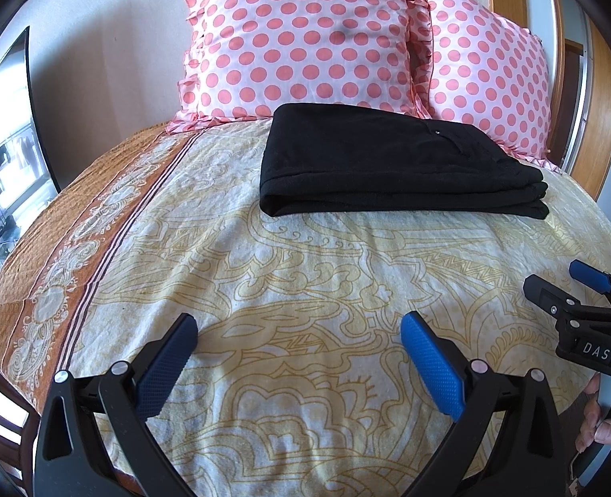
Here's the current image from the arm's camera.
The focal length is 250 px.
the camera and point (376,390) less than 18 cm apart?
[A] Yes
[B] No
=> A
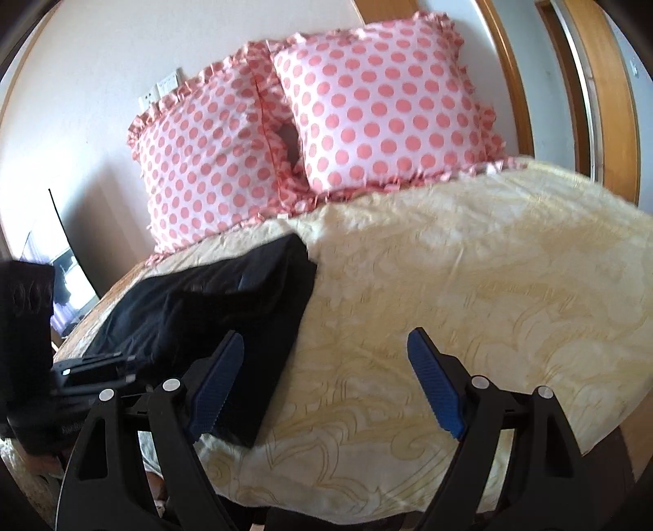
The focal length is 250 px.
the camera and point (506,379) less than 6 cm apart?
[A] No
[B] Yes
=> A
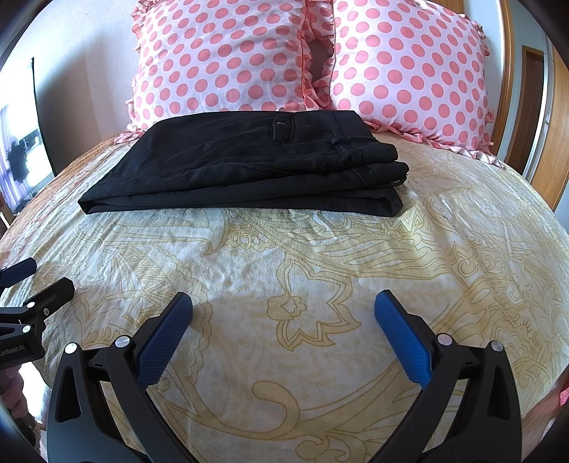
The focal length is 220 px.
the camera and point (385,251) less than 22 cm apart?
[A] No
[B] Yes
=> B
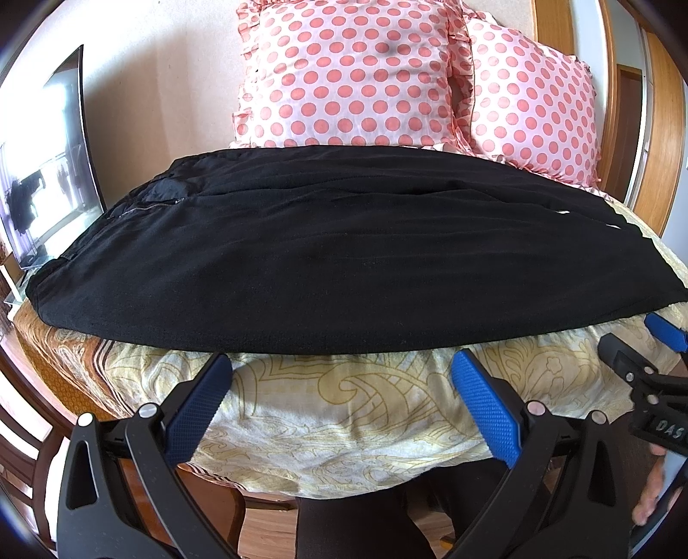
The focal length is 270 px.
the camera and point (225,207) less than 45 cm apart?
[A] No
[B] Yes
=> B
